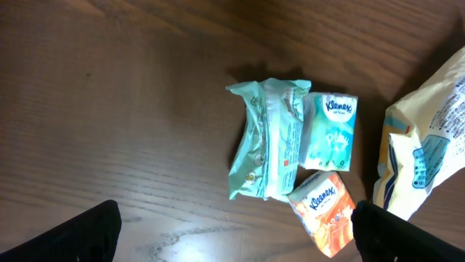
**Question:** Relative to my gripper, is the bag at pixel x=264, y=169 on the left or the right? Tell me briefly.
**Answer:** Hmm, right.

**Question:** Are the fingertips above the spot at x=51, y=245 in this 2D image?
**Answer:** Yes.

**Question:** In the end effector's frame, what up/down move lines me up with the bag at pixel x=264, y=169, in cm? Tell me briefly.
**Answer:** Shift 5.2 centimetres down.

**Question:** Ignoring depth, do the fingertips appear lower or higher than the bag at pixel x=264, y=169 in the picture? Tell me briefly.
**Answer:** In the picture, the fingertips appear lower than the bag at pixel x=264, y=169.

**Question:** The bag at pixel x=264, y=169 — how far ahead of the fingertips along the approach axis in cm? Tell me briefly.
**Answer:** The bag at pixel x=264, y=169: 10.4 centimetres.

